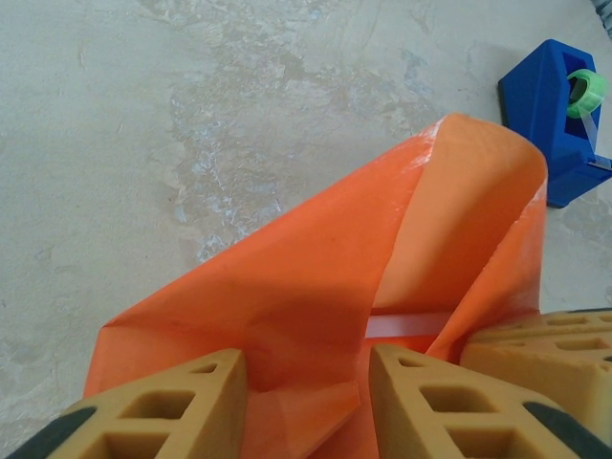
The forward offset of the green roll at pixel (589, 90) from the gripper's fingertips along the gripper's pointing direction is 29 cm.
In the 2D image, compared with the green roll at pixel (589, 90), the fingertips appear lower.
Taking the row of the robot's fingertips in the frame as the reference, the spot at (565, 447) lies below it.
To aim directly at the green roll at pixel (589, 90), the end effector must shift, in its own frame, up.
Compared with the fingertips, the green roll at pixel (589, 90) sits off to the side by 26 cm right.
